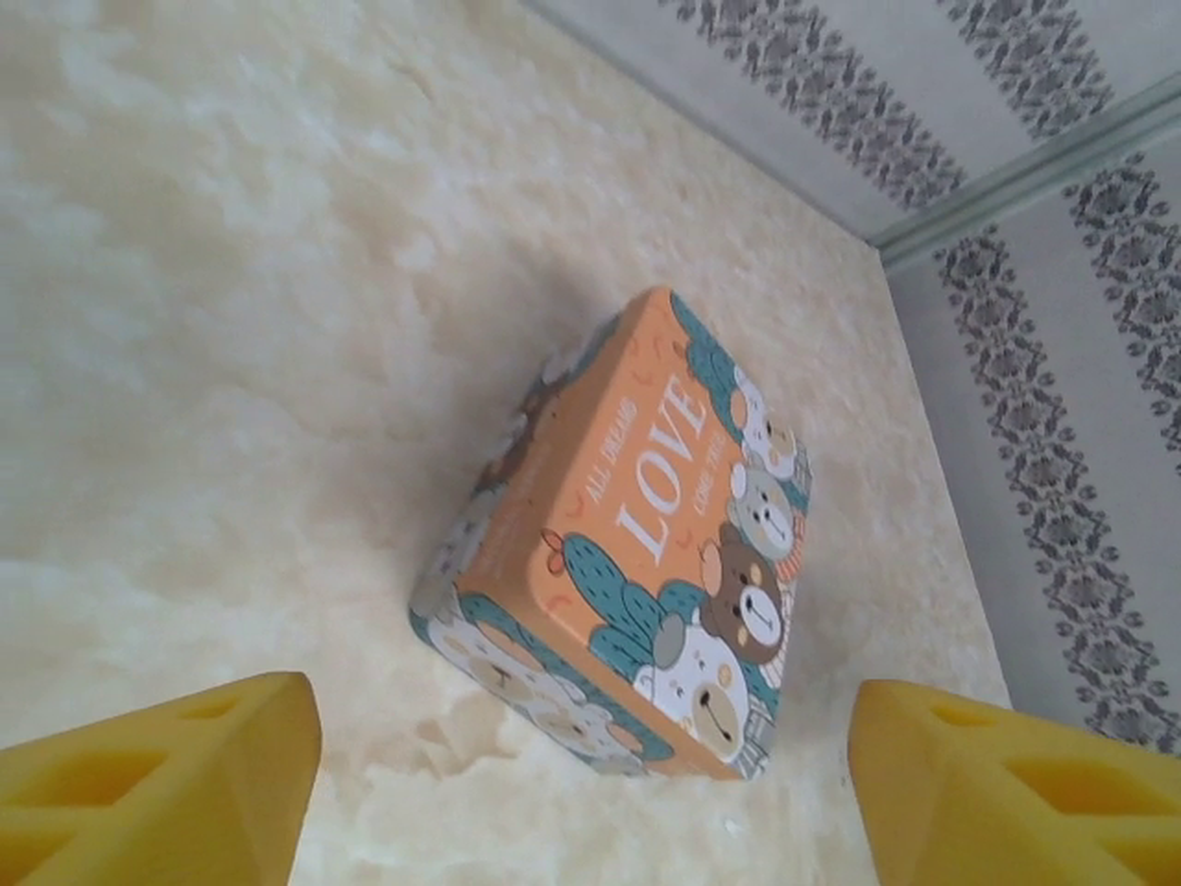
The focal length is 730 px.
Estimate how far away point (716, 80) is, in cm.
59.8
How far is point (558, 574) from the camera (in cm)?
22.7
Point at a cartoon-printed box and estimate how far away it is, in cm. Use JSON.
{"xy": [609, 586], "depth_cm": 24.1}
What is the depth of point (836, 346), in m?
0.64
